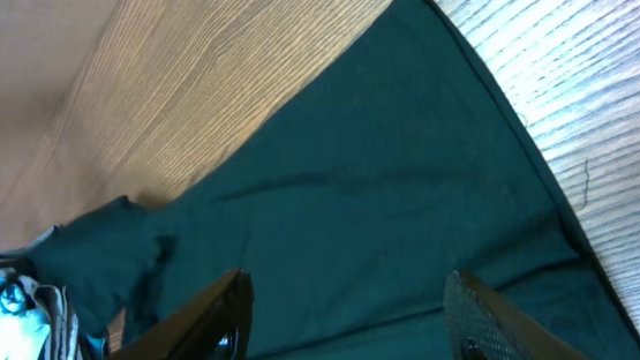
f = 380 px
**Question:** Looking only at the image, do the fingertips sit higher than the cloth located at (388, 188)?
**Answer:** No.

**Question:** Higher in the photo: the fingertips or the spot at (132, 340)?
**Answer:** In the photo, the fingertips appear higher than the spot at (132, 340).

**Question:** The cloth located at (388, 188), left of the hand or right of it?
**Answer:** Looks like right.

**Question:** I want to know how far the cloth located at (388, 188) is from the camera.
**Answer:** About 30.3 cm from the camera.

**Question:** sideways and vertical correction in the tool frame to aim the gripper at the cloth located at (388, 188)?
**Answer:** Move the gripper 3.2 cm right and 8.3 cm down.

